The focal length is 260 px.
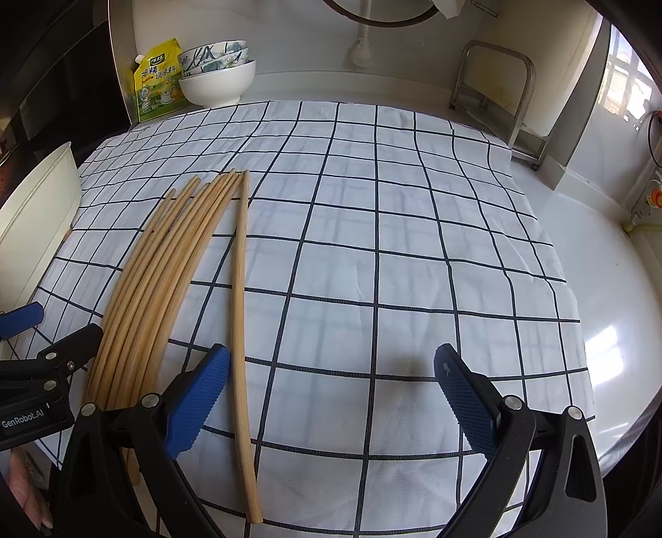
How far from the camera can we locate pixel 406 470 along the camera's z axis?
87 mm

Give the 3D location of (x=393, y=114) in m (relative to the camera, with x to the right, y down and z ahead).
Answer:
(0.073, -0.202, 0.250)

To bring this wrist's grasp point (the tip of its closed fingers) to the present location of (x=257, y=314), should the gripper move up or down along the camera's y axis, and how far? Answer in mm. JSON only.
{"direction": "up", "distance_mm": 20}

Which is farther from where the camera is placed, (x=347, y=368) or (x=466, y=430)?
(x=347, y=368)

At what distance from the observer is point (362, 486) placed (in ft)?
0.273

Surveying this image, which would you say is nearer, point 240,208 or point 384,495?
point 384,495

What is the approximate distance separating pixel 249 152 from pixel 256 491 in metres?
0.270

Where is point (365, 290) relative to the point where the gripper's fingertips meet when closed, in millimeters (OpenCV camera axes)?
(17, -32, 10)

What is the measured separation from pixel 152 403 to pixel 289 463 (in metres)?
0.063

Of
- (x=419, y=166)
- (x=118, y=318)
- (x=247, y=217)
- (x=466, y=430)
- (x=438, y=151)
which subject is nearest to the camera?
(x=466, y=430)

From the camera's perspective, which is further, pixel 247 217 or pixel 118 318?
pixel 247 217

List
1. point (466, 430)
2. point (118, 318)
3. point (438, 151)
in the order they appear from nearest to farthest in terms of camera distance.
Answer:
point (466, 430)
point (118, 318)
point (438, 151)

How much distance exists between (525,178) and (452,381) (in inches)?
12.52

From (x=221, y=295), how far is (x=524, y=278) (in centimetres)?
20.4

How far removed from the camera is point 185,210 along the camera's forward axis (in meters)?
0.164

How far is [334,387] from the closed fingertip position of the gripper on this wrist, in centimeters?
2.2

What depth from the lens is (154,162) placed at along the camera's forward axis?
0.224m

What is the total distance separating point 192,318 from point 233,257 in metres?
0.045

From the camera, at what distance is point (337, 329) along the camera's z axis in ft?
0.415

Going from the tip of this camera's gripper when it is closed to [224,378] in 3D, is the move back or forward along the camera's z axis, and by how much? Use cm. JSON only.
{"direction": "back", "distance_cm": 2.9}

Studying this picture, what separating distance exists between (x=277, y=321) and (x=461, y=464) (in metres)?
0.119

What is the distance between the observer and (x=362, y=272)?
0.480 ft

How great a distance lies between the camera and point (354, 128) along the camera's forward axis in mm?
254

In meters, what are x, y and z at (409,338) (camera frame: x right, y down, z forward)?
(0.040, 0.029, 0.125)

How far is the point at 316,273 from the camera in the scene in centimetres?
14.5

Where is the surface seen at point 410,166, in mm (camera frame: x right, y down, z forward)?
(74, -110, 216)

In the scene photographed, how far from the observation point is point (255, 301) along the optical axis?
0.436ft
